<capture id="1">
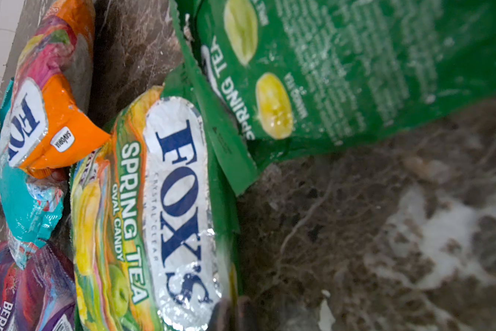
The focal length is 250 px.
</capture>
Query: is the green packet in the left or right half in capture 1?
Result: left
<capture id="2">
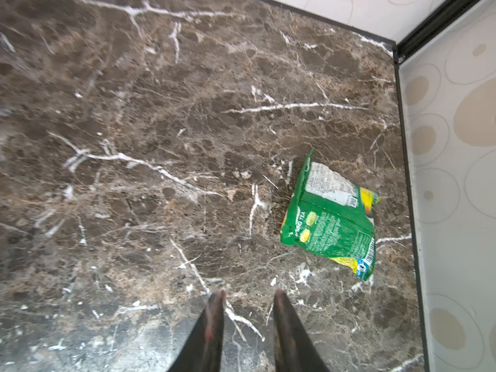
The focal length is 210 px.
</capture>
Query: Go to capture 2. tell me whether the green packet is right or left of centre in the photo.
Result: right
